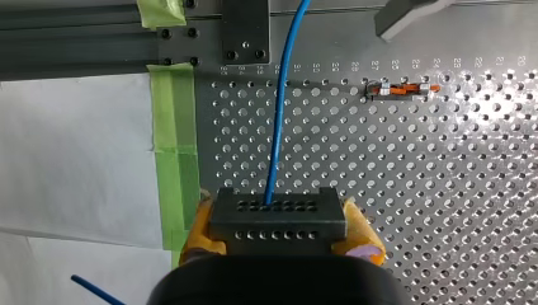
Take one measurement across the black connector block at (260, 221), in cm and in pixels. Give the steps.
True size ≈ 4.2 cm
Edge pixels: (209, 221), (344, 221)
Size in the image = 344 − 209 = 135 px
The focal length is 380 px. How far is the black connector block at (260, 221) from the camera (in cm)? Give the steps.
Distance from the camera = focal length × true size / size in the image = 380 × 4.2 / 135 = 11.8 cm
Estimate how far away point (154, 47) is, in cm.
42.7
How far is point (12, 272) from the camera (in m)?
0.51
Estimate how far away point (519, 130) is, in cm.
38.8
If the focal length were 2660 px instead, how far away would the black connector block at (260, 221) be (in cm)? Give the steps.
Distance from the camera = focal length × true size / size in the image = 2660 × 4.2 / 135 = 82.8 cm
